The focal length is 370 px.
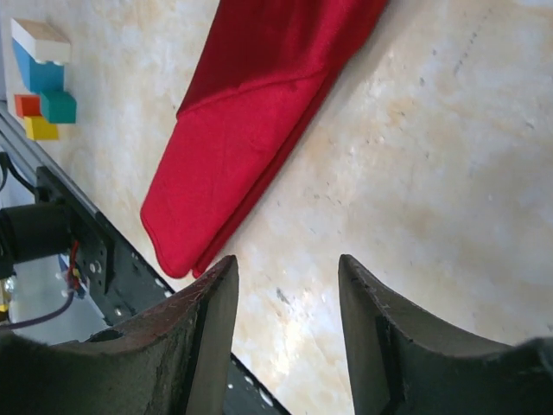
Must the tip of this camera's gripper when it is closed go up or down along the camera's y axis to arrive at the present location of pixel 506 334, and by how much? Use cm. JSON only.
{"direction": "down", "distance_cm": 3.0}

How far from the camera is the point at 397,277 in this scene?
17.7cm

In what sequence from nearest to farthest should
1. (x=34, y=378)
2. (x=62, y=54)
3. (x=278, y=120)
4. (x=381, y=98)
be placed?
(x=34, y=378)
(x=381, y=98)
(x=278, y=120)
(x=62, y=54)

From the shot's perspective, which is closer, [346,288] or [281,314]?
[346,288]

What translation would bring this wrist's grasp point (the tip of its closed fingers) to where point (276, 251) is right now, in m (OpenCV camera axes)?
(-0.005, 0.005, 0.083)

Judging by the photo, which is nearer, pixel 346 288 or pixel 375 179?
pixel 346 288

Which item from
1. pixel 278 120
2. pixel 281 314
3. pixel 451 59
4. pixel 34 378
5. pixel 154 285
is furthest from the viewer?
pixel 154 285

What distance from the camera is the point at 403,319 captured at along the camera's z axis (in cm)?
8.2

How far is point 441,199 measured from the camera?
15.5 cm

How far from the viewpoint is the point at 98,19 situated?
1.097 feet

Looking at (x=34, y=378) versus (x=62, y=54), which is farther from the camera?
(x=62, y=54)

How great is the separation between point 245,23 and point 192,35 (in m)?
0.071

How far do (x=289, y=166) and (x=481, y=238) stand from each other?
0.107 meters

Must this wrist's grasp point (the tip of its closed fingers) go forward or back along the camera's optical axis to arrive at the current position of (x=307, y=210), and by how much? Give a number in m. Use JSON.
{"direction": "forward", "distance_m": 0.060}

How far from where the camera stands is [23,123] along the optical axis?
536mm

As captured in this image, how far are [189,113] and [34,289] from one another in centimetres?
57.1

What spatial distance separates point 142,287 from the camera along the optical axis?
0.368m

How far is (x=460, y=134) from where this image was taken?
0.145m

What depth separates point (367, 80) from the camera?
16.9 cm

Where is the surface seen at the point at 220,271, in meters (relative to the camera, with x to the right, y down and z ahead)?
(-0.017, 0.020, 0.120)

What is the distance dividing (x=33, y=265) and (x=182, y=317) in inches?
25.79

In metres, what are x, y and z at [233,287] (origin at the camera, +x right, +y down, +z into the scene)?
(-0.015, 0.028, 0.134)

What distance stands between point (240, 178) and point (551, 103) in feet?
0.495

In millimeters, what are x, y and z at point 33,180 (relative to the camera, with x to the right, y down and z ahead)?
(-344, -38, 546)

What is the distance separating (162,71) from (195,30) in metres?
0.049

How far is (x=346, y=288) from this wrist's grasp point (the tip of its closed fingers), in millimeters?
33

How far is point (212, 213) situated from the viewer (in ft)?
0.793
